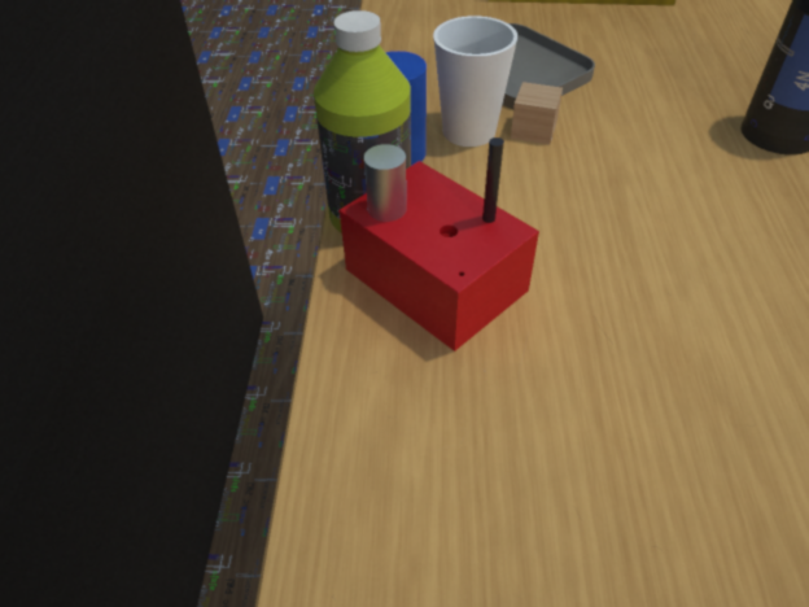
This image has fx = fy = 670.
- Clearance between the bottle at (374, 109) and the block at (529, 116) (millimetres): 128
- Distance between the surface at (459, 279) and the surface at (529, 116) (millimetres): 248
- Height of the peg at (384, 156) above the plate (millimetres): 44
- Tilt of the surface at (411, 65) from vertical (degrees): 90
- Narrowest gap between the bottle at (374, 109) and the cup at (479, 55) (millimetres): 76
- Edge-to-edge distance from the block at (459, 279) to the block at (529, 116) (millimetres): 142
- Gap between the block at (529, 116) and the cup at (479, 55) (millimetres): 11
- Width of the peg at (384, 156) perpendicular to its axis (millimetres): 27
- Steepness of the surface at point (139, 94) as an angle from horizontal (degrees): 90
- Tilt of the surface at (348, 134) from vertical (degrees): 0
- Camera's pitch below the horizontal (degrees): 48
